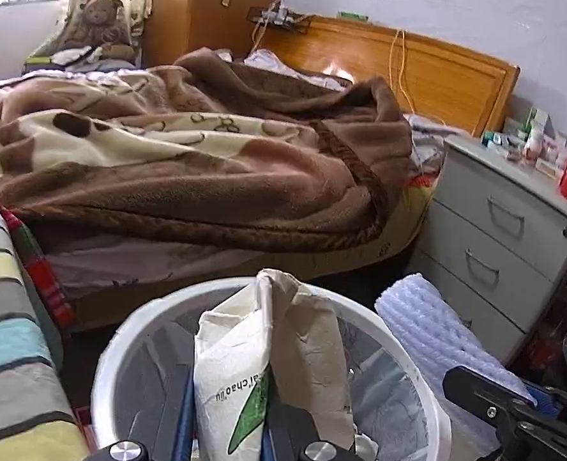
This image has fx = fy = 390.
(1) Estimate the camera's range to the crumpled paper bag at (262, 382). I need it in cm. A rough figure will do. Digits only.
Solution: 9
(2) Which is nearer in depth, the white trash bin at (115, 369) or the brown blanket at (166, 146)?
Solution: white trash bin
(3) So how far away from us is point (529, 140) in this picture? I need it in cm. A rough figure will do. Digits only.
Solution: 88
